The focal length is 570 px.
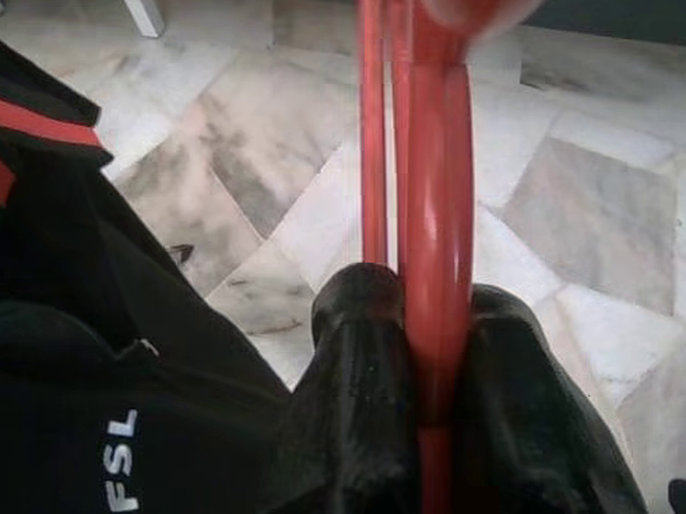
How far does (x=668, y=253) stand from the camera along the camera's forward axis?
84.2cm

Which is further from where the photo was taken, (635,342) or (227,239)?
(227,239)

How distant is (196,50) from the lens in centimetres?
113.0

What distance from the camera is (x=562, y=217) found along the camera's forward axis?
2.902 feet

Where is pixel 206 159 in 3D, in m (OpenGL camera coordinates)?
(-0.240, 0.171, -1.008)

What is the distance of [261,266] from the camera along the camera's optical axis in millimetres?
908

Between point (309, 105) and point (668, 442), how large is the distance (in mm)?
774

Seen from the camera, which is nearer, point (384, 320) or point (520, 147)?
point (384, 320)

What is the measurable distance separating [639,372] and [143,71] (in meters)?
1.017

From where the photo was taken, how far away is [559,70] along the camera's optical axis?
1014mm

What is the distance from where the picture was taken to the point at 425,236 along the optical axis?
0.227 ft

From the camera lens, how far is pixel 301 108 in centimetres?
103.5

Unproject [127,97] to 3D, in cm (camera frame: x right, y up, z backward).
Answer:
(-41.0, 30.6, -109.7)

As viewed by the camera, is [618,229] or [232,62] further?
[232,62]

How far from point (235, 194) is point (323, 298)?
909mm

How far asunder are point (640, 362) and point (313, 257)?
0.498 meters

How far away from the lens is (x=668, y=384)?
76.4cm
